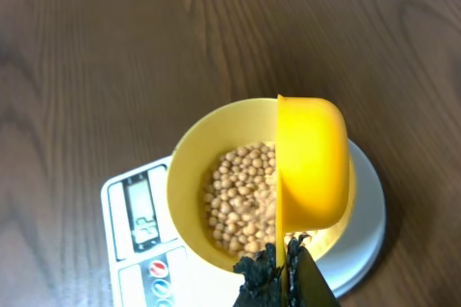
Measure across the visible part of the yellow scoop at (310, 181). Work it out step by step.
True size ~ 2.9 cm
Edge pixels: (277, 181), (348, 181)
Size in the image = 348 - 277 = 71 px
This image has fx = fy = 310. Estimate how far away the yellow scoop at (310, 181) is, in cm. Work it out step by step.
Depth = focal length * true size / size in the image = 310 * 2.9 / 71 = 12.7 cm
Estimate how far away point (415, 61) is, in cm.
33.9
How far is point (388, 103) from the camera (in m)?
0.317
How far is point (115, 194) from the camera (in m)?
0.264
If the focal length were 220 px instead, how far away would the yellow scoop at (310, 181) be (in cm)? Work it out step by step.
Depth = focal length * true size / size in the image = 220 * 2.9 / 71 = 9.0 cm
